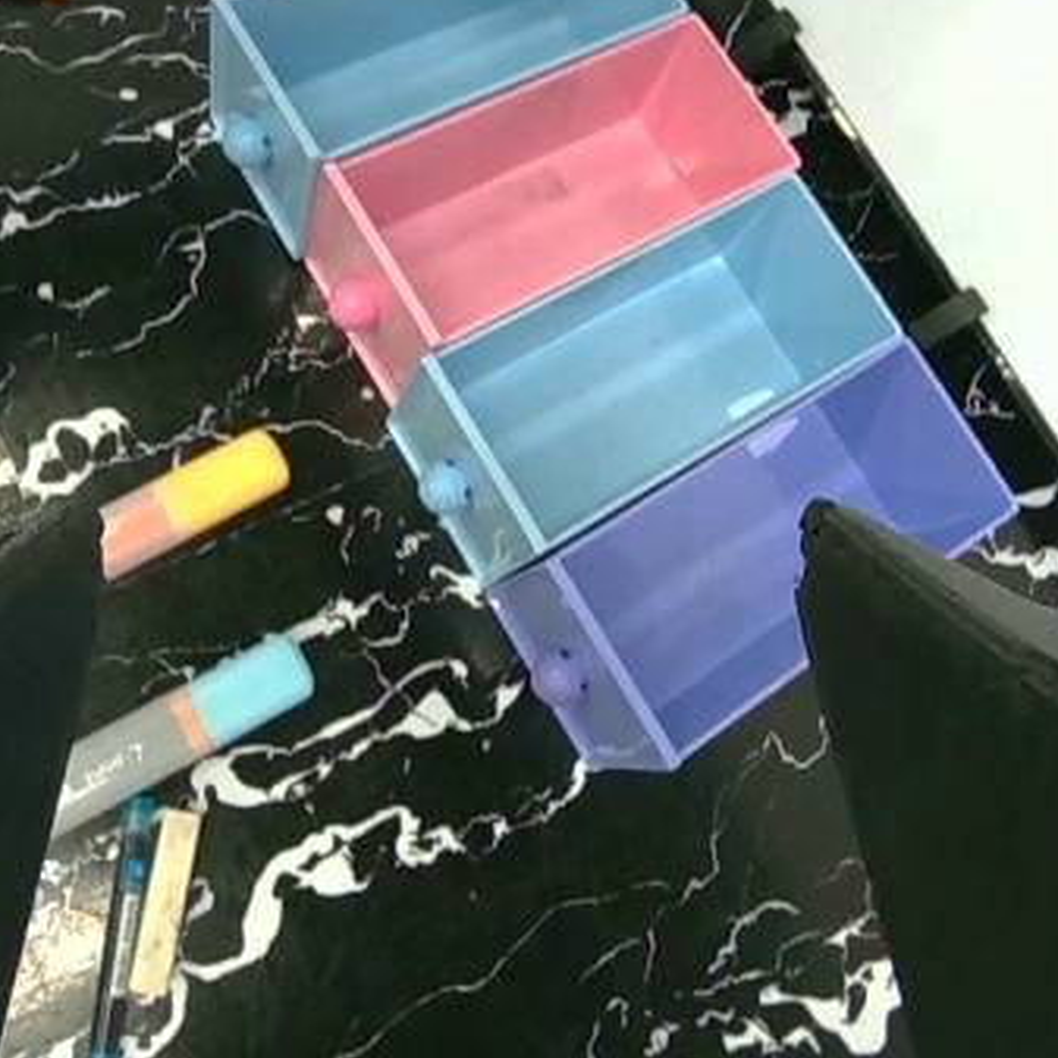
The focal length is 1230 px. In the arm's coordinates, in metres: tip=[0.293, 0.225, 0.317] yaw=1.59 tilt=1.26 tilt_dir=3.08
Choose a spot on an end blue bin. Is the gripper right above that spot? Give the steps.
End blue bin: at (350, 51)
Going straight down, the gripper lands at: (249, 751)
Offset right in the image ≈ 0.024 m
Offset up in the image ≈ 0.277 m
Image right, in the arm's axes = (cos(yaw), sin(yaw)) = (cos(1.59), sin(1.59)) = (-0.019, 1.000)
Image up, in the arm's axes = (-sin(yaw), cos(yaw)) = (-1.000, -0.019)
Move = offset right × image right + offset up × image up = 0.024 × (-0.019, 1.000) + 0.277 × (-1.000, -0.019) = (-0.277, 0.019) m
New position = tip + move = (0.293, 0.225) + (-0.277, 0.019) = (0.016, 0.244) m
Distance to move = √((-0.277)² + 0.019²) = 0.278 m
Lined up (within 0.02 m)? 0.278 ≥ 0.02, so no
